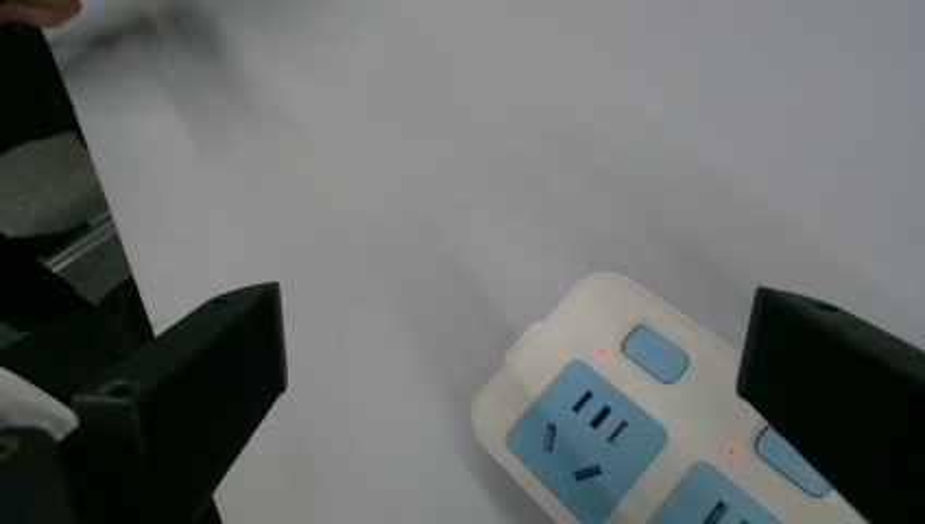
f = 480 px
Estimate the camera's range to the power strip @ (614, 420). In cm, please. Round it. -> ~14 cm
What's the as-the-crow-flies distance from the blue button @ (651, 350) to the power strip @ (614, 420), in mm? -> ~24 mm
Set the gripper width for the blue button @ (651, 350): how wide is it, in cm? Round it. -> ~1 cm
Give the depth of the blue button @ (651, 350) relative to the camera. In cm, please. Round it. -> ~14 cm
